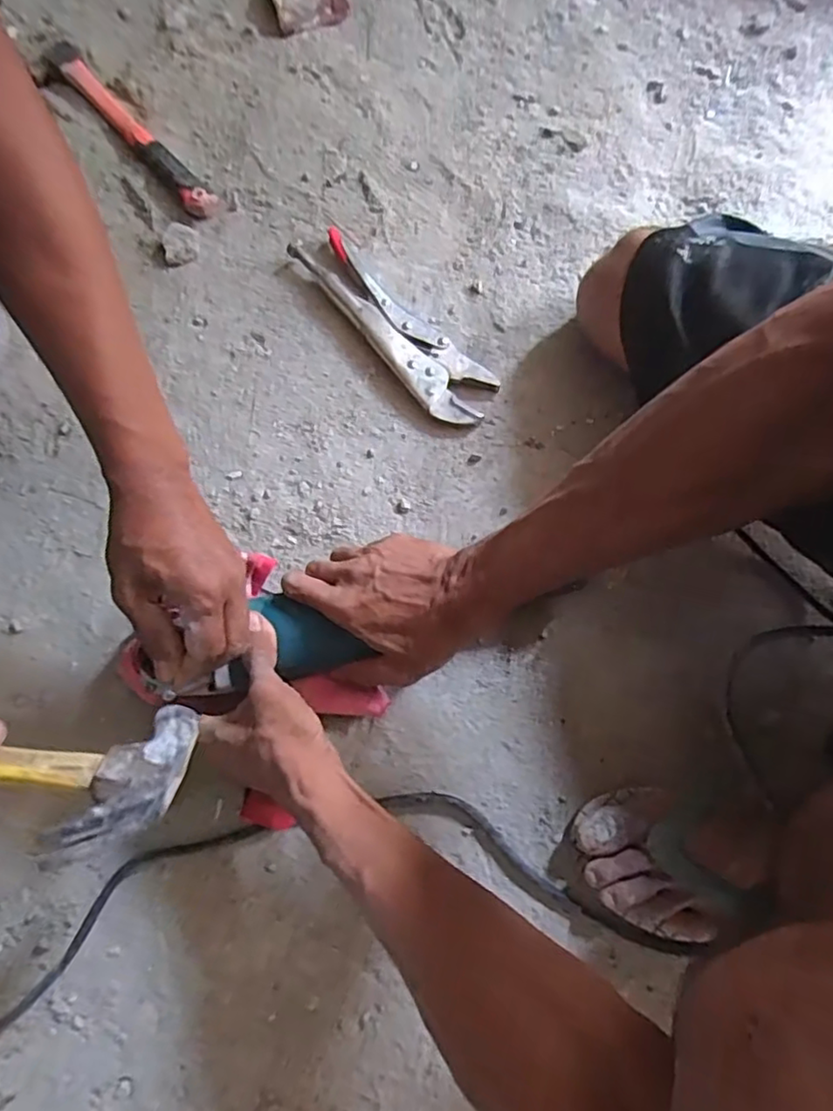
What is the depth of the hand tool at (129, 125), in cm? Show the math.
Edges: (52, 47), (213, 216)
True size across the view ≈ 22.5 cm
Size in pixels = √((213 − 52)² + (216 − 47)²) = 233 px
Focal length ≈ 640 px
Distance = focal length × true size / size in pixels = 640 × 22.5 / 233 = 61.8 cm
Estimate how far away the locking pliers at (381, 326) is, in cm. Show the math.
Edges: (289, 243), (480, 423)
True size across the view ≈ 23.0 cm
Size in pixels = √((480 − 289)² + (423 − 243)²) = 262 px
Distance = focal length × true size / size in pixels = 640 × 23.0 / 262 = 56.2 cm
